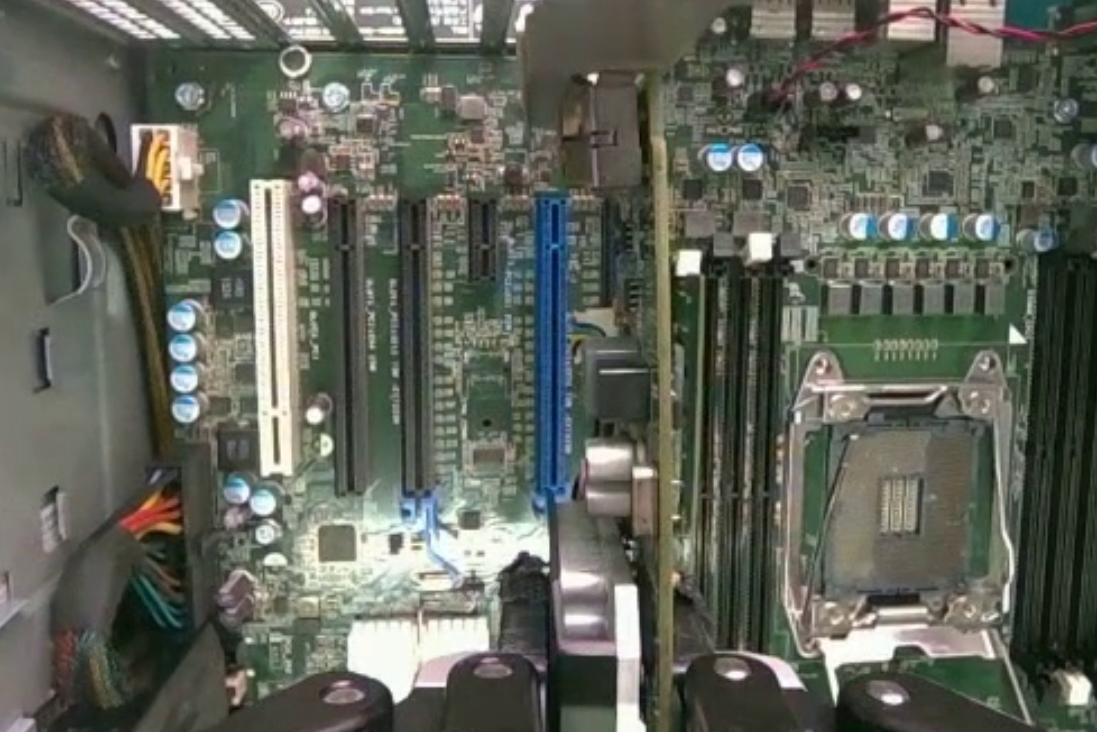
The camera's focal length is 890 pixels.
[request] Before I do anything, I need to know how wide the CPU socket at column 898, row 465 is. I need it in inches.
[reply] 3.0
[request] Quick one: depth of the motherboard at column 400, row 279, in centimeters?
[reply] 26.7
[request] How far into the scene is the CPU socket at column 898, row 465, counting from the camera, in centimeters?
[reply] 28.7
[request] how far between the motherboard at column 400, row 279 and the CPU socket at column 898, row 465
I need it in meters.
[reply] 0.171
